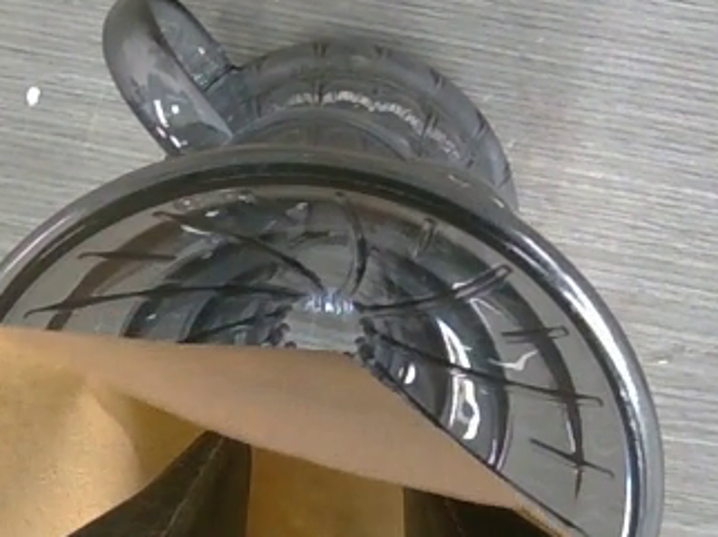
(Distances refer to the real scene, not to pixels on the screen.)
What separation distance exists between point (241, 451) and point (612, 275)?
0.193 metres

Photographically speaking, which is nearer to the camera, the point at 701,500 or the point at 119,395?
the point at 119,395

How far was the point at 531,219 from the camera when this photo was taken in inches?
11.22

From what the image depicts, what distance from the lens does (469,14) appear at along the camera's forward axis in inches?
10.53

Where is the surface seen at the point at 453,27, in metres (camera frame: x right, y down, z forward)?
(0.028, -0.071, 0.269)

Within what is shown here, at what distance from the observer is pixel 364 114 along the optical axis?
8.86 inches

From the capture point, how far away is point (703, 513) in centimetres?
31.6

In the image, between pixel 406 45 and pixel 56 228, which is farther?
pixel 406 45

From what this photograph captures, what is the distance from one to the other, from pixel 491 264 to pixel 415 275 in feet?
0.089

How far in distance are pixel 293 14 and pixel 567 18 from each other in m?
0.082

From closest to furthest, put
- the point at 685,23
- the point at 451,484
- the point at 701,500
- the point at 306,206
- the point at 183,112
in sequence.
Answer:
the point at 451,484, the point at 306,206, the point at 183,112, the point at 685,23, the point at 701,500

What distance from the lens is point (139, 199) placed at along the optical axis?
112mm

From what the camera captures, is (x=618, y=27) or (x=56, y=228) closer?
(x=56, y=228)

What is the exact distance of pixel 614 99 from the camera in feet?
0.899

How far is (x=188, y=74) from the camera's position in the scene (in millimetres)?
196

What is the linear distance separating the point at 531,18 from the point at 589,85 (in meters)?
0.027

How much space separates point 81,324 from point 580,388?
0.074 m

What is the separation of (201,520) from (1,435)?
0.026 metres

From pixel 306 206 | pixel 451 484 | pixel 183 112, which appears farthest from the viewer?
pixel 183 112

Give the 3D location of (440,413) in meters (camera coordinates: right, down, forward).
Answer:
(0.015, 0.027, 0.164)

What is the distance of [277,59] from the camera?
0.813 feet

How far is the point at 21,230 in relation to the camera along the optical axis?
0.288 m

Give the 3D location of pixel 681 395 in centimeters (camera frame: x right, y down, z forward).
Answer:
(11.2, 4.4, 30.2)
